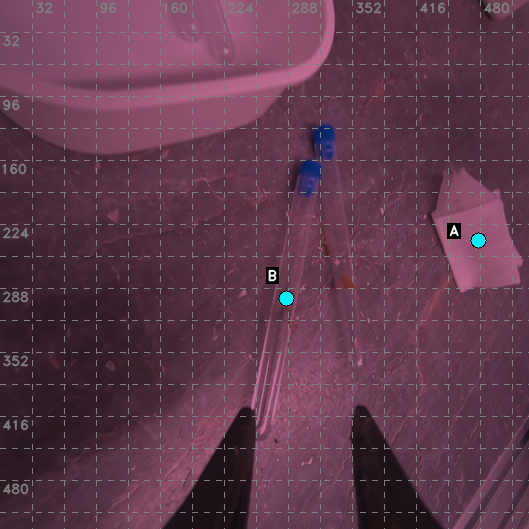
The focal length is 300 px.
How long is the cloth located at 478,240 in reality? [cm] 10.3 cm.
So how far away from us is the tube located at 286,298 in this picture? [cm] 18.6 cm.
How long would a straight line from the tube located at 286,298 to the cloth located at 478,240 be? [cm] 19.0 cm.
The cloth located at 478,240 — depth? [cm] 26.5 cm.
